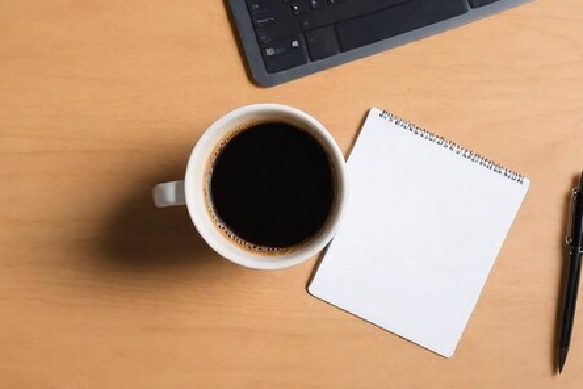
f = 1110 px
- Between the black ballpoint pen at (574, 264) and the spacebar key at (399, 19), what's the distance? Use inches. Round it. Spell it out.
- eight inches
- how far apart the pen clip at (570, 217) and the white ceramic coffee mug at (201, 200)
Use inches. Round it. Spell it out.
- ten inches
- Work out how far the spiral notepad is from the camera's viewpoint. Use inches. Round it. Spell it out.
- twenty-nine inches
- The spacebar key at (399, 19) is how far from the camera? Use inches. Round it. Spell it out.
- twenty-nine inches
